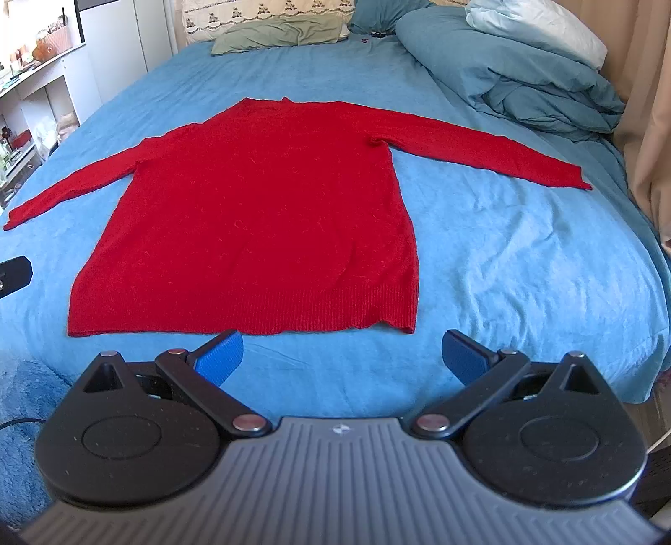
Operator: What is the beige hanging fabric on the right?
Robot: It is a curtain.
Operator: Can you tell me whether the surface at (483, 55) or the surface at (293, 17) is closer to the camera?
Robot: the surface at (483, 55)
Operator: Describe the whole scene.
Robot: A bed with a blue sheet has a red sweater laid flat on it, with pillows and a bunched blue duvet at the far end. A white desk with clutter stands on the left, and a beige curtain hangs on the right. The dark gripper with two blue-padded jaws is in the foreground.
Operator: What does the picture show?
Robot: A red long-sleeved sweater is spread out on a blue-covered bed in front of a dark two-jawed gripper.
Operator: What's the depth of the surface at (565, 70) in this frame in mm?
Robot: 505 millimeters
